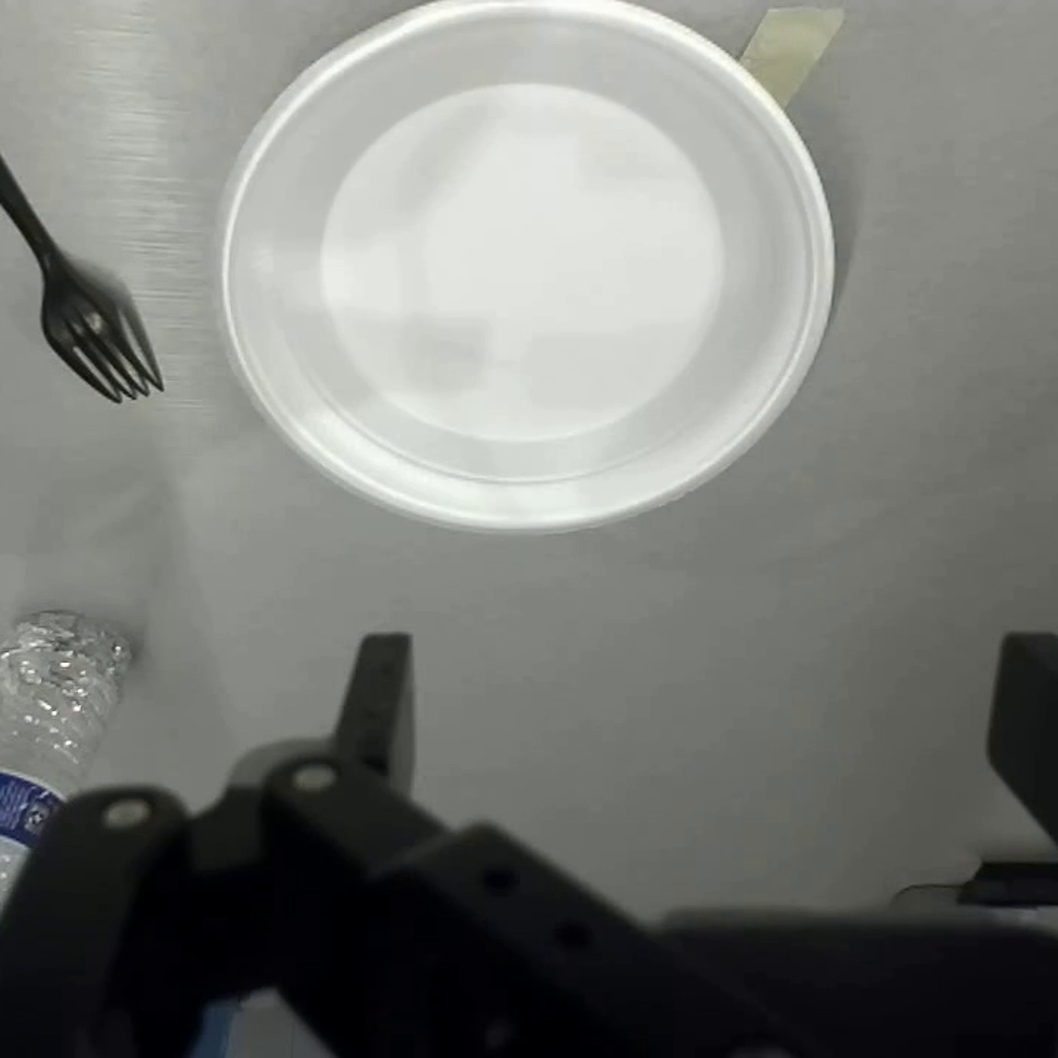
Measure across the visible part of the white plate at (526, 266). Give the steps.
Physical size ≈ 21.6 cm
Edges: (221, 265), (832, 265)
Size in the image = 832 − 221 = 611 px
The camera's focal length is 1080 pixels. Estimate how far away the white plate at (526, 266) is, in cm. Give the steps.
Distance = focal length × physical size ÷ size in the image = 1080 × 21.6 ÷ 611 = 38.2 cm
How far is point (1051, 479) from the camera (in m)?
0.48
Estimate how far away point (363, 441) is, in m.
0.45
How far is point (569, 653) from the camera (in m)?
0.56
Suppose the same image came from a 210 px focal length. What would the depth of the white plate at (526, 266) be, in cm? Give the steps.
Distance = focal length × physical size ÷ size in the image = 210 × 21.6 ÷ 611 = 7.4 cm
